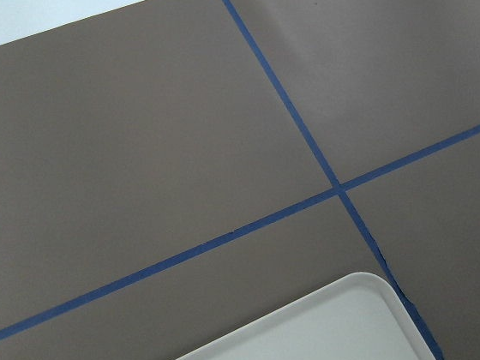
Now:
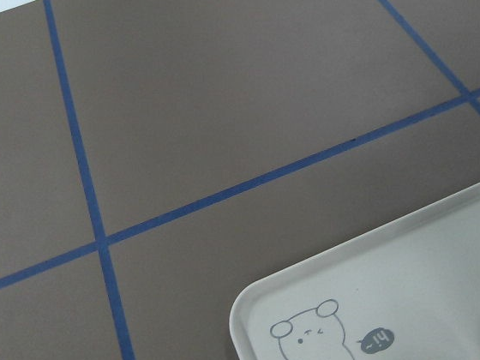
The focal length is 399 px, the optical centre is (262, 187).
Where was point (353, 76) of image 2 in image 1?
[236, 165]
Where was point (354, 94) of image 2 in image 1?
[235, 185]
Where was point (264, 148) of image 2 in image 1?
[146, 241]
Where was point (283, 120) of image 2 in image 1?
[166, 211]
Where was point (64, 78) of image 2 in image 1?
out of view
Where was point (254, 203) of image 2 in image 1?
[131, 300]
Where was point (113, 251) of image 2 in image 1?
out of view
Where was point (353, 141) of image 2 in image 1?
[229, 234]
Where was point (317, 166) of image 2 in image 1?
[193, 261]
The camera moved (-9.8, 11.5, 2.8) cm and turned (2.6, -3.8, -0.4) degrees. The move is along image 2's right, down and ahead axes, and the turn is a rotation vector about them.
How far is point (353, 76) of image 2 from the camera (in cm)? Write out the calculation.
Match in image 1: (236, 165)
Lens distortion: small
Corrected for the turn = (236, 165) rotated by (-2.6, 3.8, 0.4) degrees = (263, 183)
Shift in y = 183 − 76 = 107 px
Pixels from centre = 183 − 187 = -4 px
Depth = (focal length × move down − pixels from centre × move ahead) ÷ shift = (399 × 11.5 − (-4) × 2.8) ÷ 107 = (4588.5 − (-11.2)) ÷ 107 = 4599.7 ÷ 107 = 43.0 cm
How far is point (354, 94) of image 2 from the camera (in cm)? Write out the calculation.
Match in image 1: (235, 185)
Lens distortion: small
Corrected for the turn = (235, 185) rotated by (-2.6, 3.8, 0.4) degrees = (261, 203)
Shift in y = 203 − 94 = 109 px
Pixels from centre = 203 − 187 = 16 px
Depth = (focal length × move down − pixels from centre × move ahead) ÷ shift = (399 × 11.5 − 16 × 2.8) ÷ 109 = (4588.5 − 44.8) ÷ 109 = 4543.7 ÷ 109 = 41.7 cm
